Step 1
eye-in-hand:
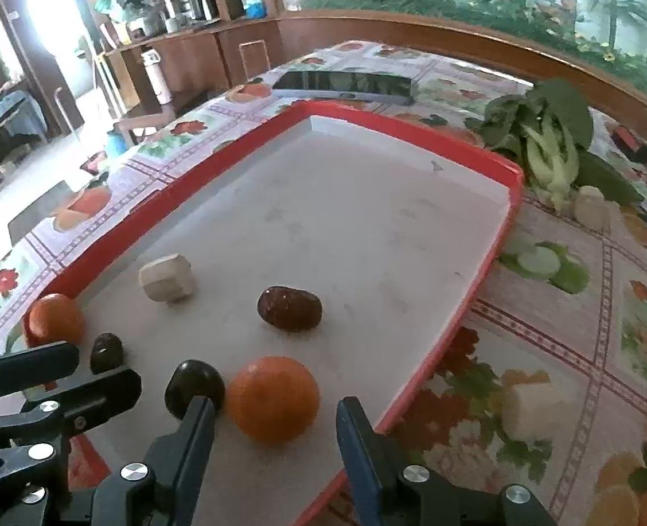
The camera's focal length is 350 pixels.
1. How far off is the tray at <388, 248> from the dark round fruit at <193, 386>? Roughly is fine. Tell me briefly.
approx 135 mm
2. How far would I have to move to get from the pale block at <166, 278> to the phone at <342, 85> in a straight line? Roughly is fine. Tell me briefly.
Straight line: 320 mm.
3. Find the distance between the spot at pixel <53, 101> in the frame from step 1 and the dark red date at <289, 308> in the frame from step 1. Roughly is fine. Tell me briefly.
Best guess: 3810 mm.
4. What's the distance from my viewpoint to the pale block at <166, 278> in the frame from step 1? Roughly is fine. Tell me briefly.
178 mm from the camera.
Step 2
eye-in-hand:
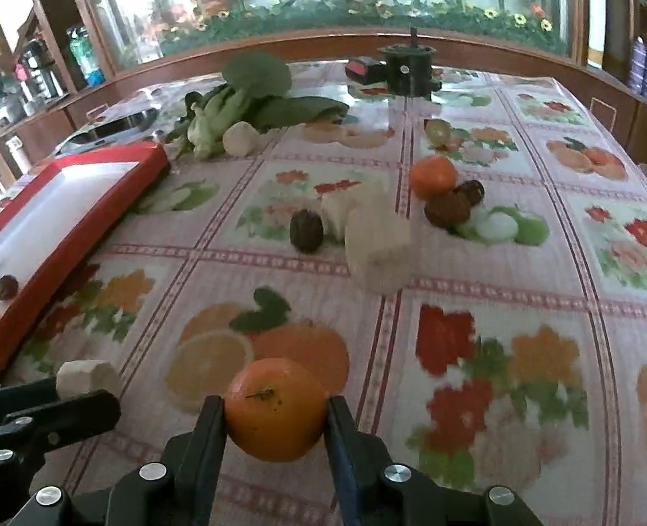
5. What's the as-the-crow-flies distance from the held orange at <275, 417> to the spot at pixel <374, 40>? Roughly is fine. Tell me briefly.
~1212 mm
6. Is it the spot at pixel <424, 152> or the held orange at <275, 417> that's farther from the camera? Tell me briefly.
That's the spot at pixel <424, 152>.
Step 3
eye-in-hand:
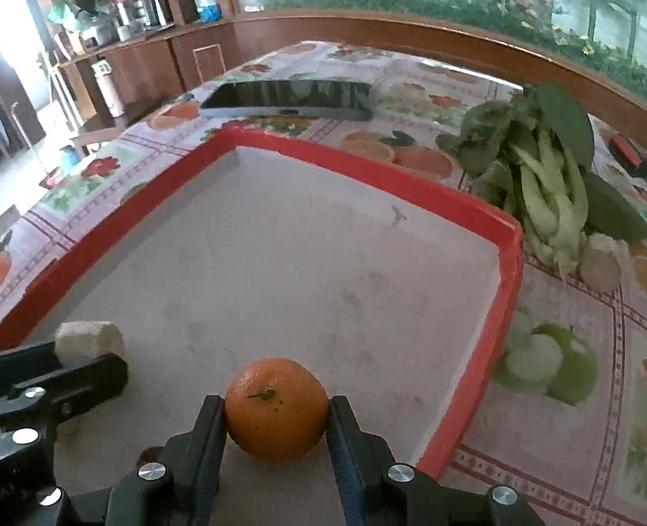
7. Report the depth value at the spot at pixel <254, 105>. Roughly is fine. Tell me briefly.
307 mm or so.
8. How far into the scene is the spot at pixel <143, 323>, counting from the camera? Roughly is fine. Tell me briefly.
Maybe 159 mm.
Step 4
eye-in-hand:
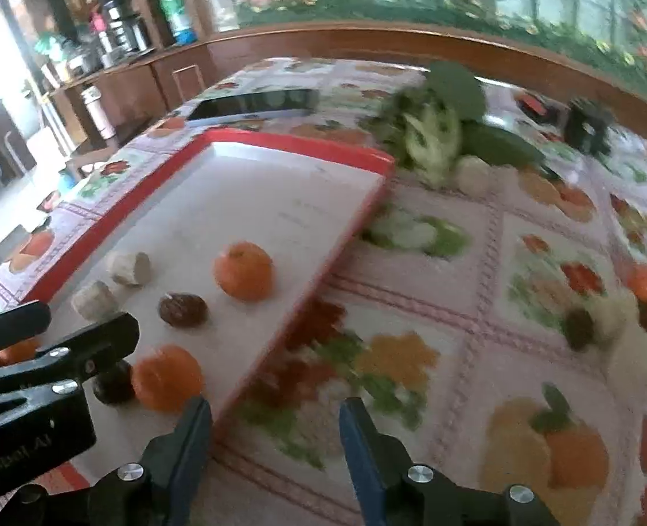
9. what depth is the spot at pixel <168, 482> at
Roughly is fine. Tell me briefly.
64 mm from the camera.
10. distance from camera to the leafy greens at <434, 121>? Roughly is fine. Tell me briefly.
The leafy greens at <434, 121> sits about 294 mm away.
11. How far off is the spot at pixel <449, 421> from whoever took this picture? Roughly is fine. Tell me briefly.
Estimated at 158 mm.
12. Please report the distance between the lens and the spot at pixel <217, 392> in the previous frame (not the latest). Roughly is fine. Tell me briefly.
The depth is 135 mm.
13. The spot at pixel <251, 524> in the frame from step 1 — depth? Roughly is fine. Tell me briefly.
About 113 mm from the camera.
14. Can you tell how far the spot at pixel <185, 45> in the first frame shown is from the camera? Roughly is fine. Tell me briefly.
Around 1211 mm.
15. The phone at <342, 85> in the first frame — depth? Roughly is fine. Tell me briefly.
Looks like 383 mm.
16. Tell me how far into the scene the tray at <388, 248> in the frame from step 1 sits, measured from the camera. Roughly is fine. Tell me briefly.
211 mm or so.
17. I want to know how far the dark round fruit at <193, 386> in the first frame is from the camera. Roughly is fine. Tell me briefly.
The dark round fruit at <193, 386> in the first frame sits about 135 mm away.
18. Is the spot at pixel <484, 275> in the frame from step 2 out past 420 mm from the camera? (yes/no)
No
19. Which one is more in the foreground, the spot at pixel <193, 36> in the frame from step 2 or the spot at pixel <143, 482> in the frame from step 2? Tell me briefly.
Closer: the spot at pixel <143, 482> in the frame from step 2
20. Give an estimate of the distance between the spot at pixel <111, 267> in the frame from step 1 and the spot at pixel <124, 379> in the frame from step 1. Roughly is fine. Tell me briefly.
Best guess: 123 mm.
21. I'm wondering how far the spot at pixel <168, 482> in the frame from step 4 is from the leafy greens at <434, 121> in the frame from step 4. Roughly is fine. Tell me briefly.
My estimate is 323 mm.
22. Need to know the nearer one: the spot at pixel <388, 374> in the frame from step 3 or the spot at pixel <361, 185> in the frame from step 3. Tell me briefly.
Pretty sure it's the spot at pixel <388, 374> in the frame from step 3.
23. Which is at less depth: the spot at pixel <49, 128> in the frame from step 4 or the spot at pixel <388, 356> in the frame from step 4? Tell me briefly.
The spot at pixel <388, 356> in the frame from step 4 is closer to the camera.
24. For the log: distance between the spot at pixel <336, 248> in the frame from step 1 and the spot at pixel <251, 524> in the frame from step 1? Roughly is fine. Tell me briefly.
roughly 156 mm
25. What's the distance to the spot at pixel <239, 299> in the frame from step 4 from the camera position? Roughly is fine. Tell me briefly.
Somewhere near 211 mm.
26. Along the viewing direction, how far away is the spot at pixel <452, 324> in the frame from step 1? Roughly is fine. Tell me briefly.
Approximately 142 mm.
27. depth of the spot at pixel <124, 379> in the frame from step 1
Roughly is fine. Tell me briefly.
Maybe 117 mm.
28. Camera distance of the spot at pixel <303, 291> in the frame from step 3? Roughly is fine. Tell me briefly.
Approximately 170 mm.
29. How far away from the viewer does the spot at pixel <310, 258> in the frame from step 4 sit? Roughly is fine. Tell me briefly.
237 mm.
